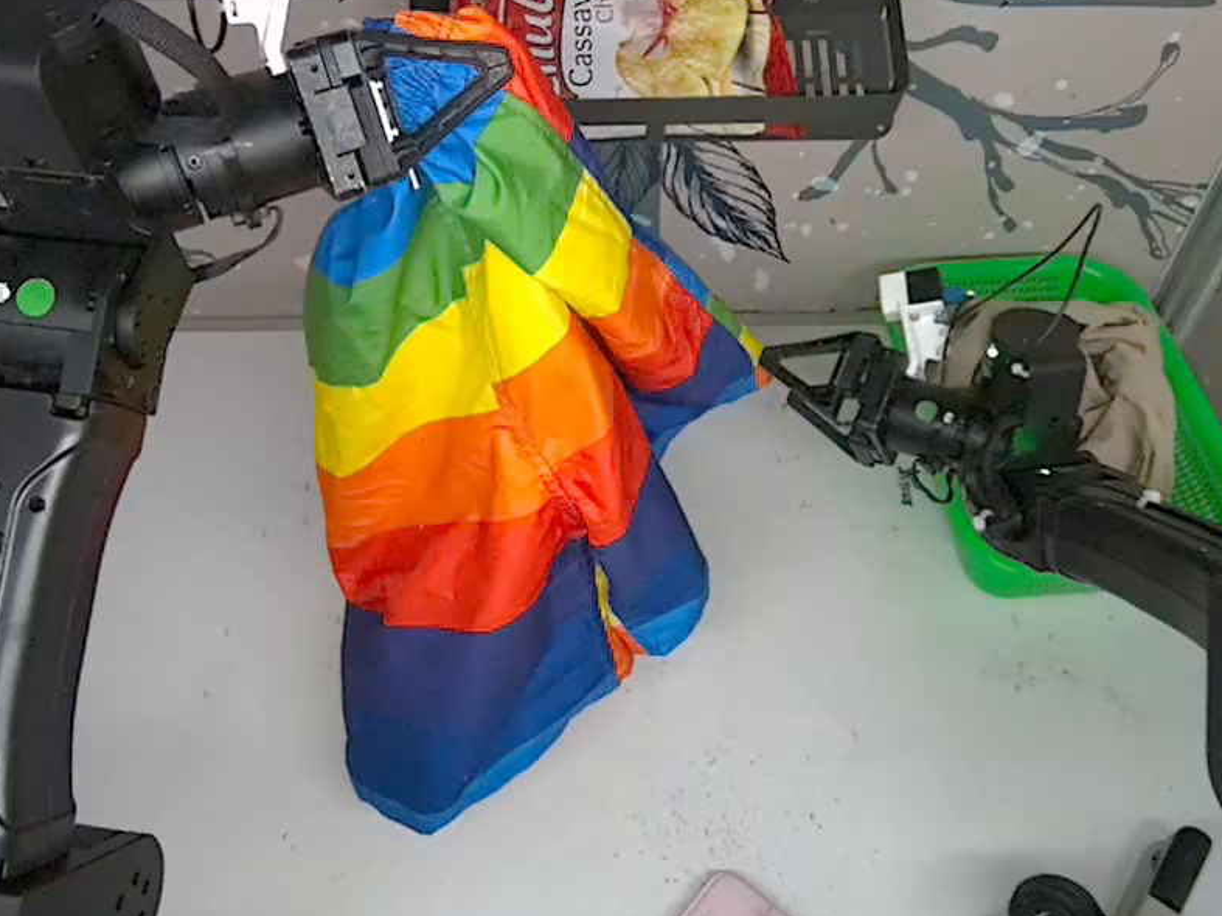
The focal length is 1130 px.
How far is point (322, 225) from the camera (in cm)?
65.4
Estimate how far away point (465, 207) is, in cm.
54.9
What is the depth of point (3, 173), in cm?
44.6
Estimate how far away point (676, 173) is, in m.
1.173
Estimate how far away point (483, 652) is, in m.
0.716
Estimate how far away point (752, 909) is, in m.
0.814
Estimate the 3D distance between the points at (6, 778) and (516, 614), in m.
0.331
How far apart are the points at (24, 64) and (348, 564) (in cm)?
45.2
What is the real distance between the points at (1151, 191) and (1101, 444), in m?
0.325
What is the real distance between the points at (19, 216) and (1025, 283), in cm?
69.5
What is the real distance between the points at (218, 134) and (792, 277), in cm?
87.1
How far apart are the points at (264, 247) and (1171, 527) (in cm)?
50.9
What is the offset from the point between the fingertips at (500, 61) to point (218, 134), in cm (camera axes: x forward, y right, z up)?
-5.5, -11.7, -4.8
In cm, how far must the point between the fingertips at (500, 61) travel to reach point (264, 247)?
14.2
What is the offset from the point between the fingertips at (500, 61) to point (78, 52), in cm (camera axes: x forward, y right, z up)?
-12.2, -14.8, -3.5
